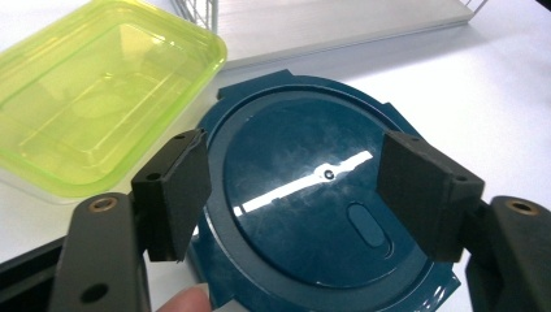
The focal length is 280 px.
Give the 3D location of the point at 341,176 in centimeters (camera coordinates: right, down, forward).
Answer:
(3.7, 1.1, 16.2)

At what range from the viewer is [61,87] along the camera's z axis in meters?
0.202

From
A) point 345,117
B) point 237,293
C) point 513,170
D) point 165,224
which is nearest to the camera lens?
point 165,224

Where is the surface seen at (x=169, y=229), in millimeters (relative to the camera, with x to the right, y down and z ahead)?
(-29, 20, 76)

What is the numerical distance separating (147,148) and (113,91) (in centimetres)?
9.0

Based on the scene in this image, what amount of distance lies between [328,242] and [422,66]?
0.290m

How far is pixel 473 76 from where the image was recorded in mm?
349

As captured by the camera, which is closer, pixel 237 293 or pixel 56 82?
pixel 237 293

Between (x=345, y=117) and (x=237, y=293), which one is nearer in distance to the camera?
(x=237, y=293)

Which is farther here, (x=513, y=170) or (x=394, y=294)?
(x=513, y=170)

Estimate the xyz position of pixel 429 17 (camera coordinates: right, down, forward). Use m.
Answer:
(0.204, -0.184, 0.372)

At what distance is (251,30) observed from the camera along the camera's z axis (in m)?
0.284

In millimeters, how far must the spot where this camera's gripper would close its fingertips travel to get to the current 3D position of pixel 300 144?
57

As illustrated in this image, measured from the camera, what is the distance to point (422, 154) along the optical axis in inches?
3.47

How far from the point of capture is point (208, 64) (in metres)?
0.217

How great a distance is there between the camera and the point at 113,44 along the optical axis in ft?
0.741

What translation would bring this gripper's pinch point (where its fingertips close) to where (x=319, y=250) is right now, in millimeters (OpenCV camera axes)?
(11, 43, 24)

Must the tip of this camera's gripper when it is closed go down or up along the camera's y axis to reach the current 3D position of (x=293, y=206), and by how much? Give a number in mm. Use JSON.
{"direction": "down", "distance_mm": 24}

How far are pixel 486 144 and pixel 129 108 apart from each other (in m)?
0.339

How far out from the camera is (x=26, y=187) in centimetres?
17.9

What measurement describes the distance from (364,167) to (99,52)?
21.7cm

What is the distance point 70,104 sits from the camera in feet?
0.665

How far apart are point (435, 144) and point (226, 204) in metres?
0.228

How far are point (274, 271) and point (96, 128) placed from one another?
0.162m

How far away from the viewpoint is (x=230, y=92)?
17.6 centimetres

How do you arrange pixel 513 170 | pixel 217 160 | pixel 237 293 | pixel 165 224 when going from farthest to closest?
pixel 513 170, pixel 217 160, pixel 237 293, pixel 165 224

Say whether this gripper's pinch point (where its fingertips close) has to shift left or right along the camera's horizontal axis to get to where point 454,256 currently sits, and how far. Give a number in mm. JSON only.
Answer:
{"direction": "right", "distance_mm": 42}
